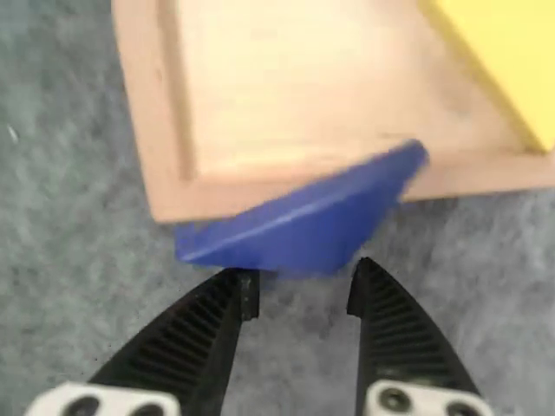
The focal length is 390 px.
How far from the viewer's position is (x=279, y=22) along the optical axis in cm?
9.6

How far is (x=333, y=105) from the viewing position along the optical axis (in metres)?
0.10

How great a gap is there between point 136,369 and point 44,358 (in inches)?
2.53

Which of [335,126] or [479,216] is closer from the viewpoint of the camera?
[335,126]

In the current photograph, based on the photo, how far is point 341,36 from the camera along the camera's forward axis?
99 millimetres

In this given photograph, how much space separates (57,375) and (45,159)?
7.2 centimetres

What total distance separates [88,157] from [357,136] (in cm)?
7.2

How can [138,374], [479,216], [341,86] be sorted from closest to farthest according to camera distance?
[138,374] → [341,86] → [479,216]

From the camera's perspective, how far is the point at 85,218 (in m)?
0.11

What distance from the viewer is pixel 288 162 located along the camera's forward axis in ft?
0.36

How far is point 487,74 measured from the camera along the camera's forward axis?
104 millimetres

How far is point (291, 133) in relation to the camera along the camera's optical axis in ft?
0.35

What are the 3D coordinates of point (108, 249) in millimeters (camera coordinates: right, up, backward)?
(-51, -12, -114)

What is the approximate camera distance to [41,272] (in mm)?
113

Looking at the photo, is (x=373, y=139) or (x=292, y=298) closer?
(x=373, y=139)

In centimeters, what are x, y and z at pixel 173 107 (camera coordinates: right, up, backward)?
(-2.7, 2.5, -9.5)

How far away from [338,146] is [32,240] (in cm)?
9.0

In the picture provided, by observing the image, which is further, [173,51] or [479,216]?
[479,216]

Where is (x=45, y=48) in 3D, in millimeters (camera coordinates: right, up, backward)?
(-57, 38, -93)

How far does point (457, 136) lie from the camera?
0.366ft

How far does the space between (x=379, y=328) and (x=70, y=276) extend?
88 mm

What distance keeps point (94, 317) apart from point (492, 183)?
127mm

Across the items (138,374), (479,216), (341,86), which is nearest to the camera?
(138,374)
